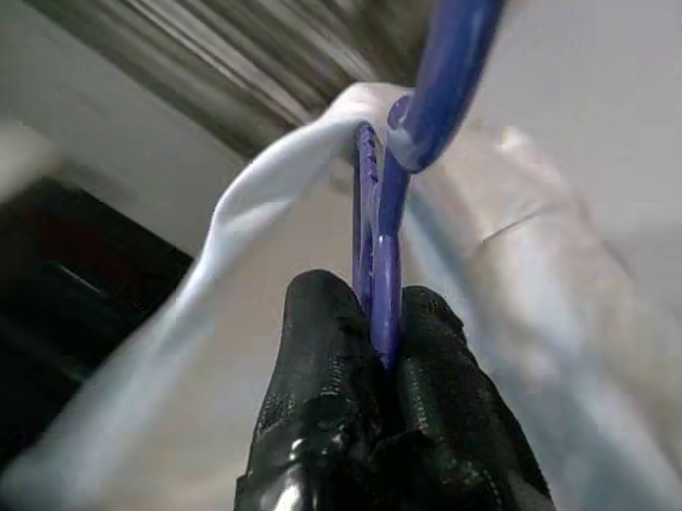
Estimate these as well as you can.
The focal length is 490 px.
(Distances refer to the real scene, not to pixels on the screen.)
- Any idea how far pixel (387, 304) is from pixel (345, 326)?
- Approximately 0.9 centimeters
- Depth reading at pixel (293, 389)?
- Approximately 6.2 centimeters
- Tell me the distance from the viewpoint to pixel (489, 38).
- Approximately 5.3 centimeters
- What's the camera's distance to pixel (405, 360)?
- Approximately 6.9 centimeters
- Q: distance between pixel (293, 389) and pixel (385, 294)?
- Approximately 2.1 centimeters
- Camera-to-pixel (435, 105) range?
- Approximately 5.7 centimeters
